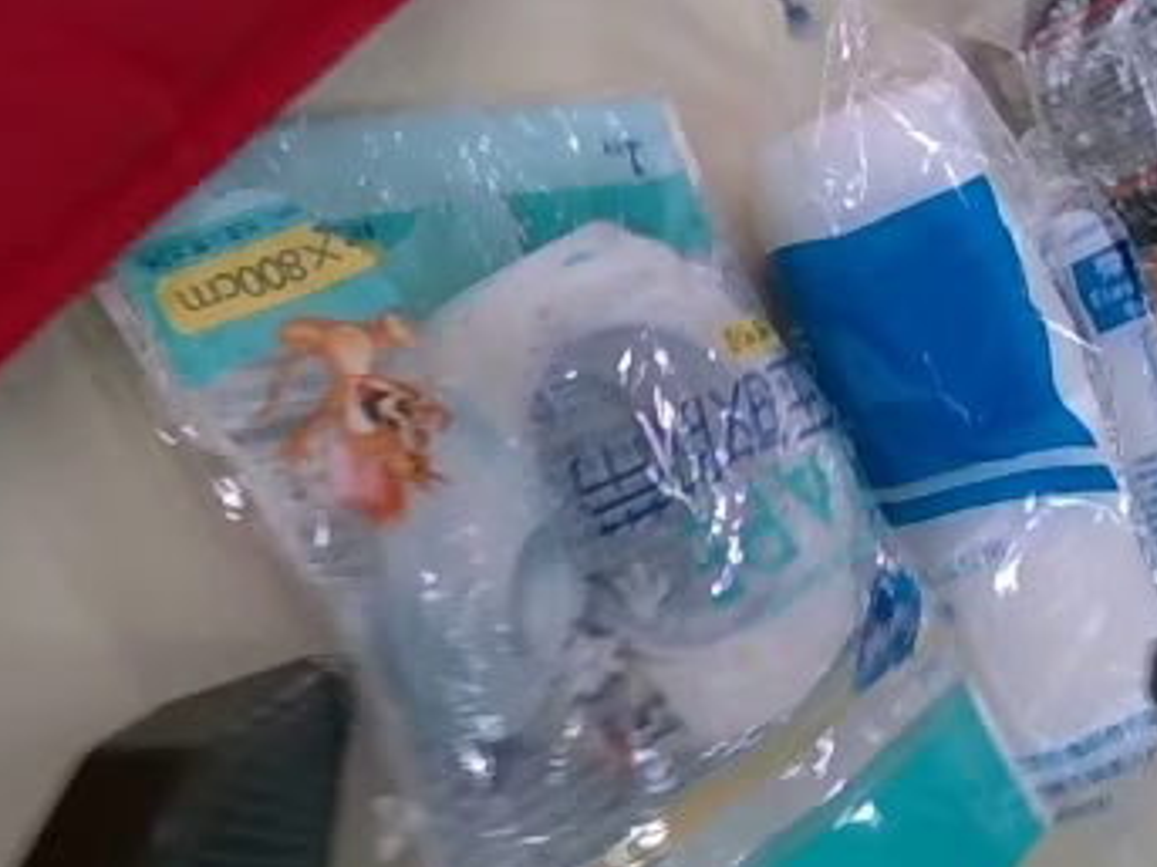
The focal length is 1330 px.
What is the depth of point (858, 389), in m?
0.161
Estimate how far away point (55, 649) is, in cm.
9.8
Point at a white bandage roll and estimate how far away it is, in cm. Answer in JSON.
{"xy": [710, 514], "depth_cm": 12.8}
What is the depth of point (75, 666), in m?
0.099
